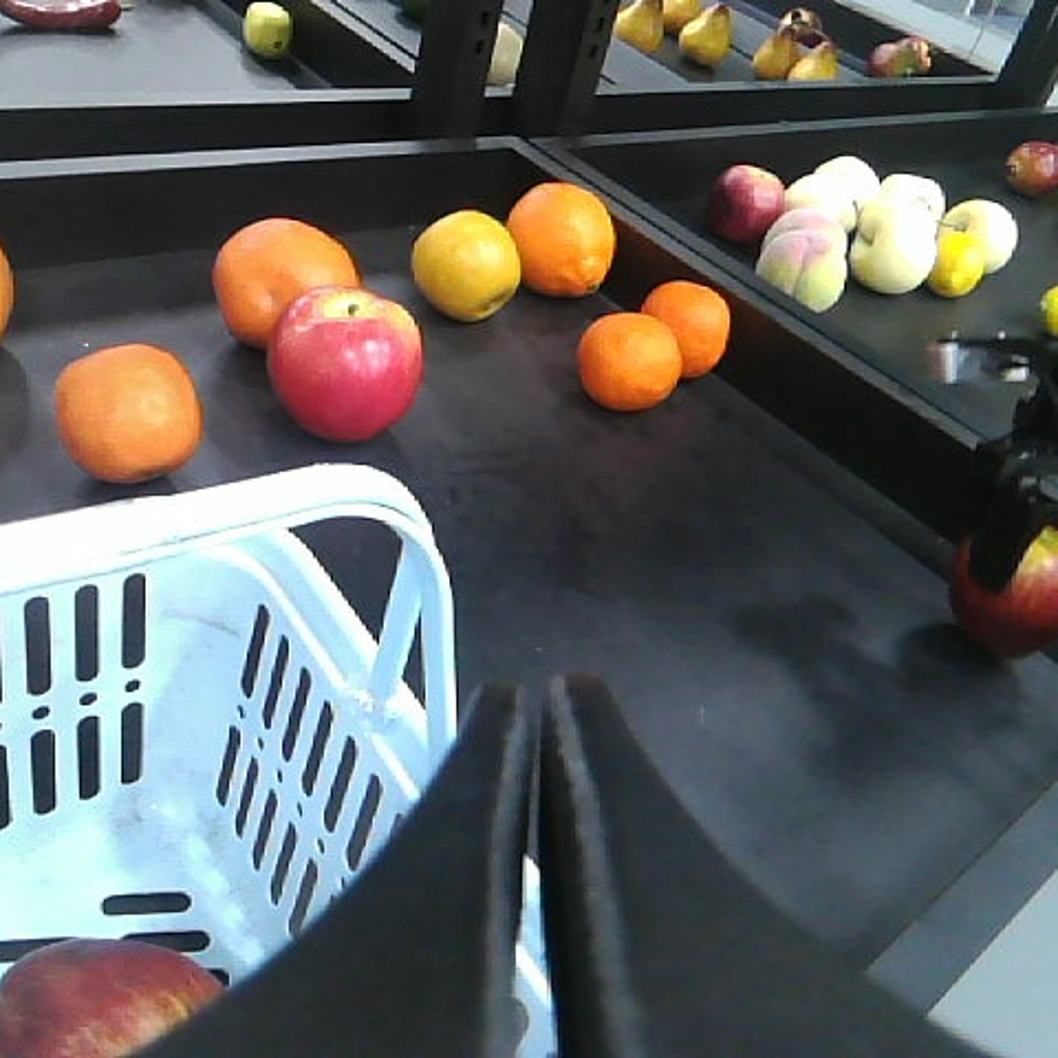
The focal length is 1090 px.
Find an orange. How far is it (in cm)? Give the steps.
Pixel: (126, 397)
Edge pixels: (107, 350), (149, 477)
Span in the image = √((149 - 107)² + (477 - 350)²) = 134 px
Actual span ≈ 7.1 cm
Depth = focal length · actual span / span in the image = 1090 · 7.1 / 134 = 57.8 cm
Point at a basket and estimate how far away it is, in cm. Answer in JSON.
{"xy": [139, 728], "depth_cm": 43.6}
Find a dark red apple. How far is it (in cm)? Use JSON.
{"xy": [82, 997], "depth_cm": 33.3}
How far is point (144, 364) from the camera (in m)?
0.587
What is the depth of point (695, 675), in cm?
60.7
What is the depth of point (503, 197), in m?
1.020
